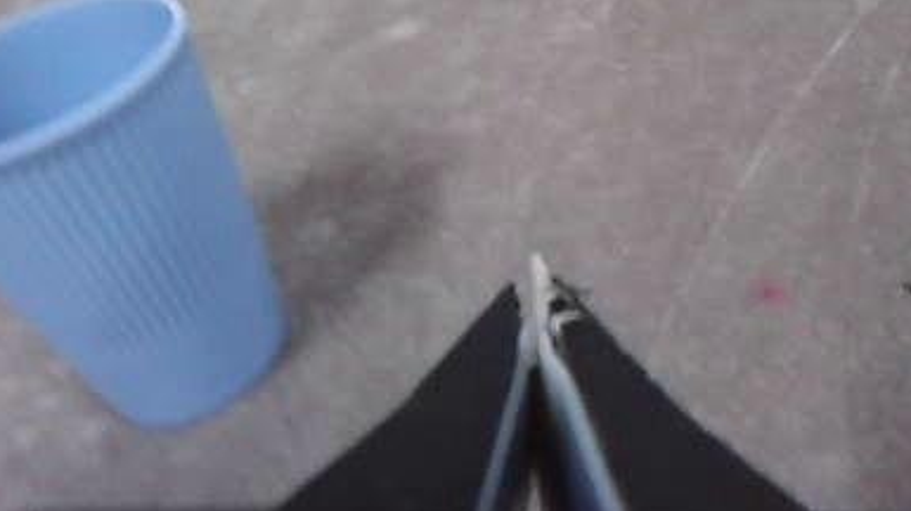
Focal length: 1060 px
fingertips → the cup near (x=84, y=204) = 17 cm
